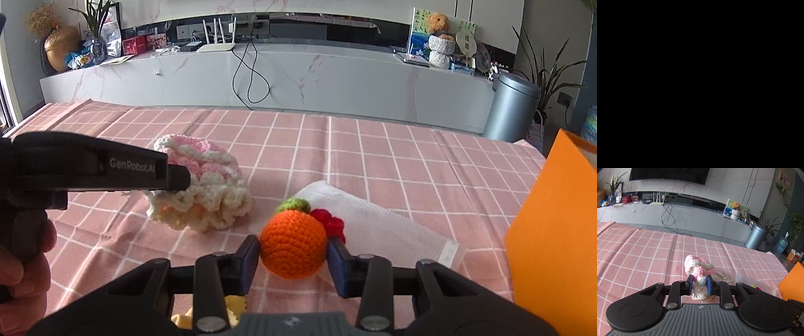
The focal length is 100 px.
Looking at this photo, what's the depth of the tablecloth at (635, 261)?
[1] 28.7 centimetres
[2] 20.1 centimetres
-> [2]
Looking at this photo, what's the depth of the surface at (671, 208)?
[1] 69.5 centimetres
[2] 43.3 centimetres
[3] 111.7 centimetres
-> [3]
Looking at this photo, what's the depth of the surface at (723, 205)?
[1] 33.9 centimetres
[2] 68.9 centimetres
[3] 140.2 centimetres
-> [3]
Looking at this photo, what's the depth of the surface at (719, 172)?
[1] 103.7 centimetres
[2] 49.1 centimetres
-> [1]
Looking at this photo, what's the depth of the surface at (635, 307)?
[1] 3.1 centimetres
[2] 5.0 centimetres
-> [2]
Looking at this photo, what's the depth of the surface at (745, 177)?
[1] 106.8 centimetres
[2] 216.4 centimetres
[3] 152.1 centimetres
[4] 308.1 centimetres
-> [1]
Please report how much more distance separates the camera from the surface at (660, 181) than from the surface at (645, 260).
[1] 143.8 centimetres
[2] 83.0 centimetres
-> [2]
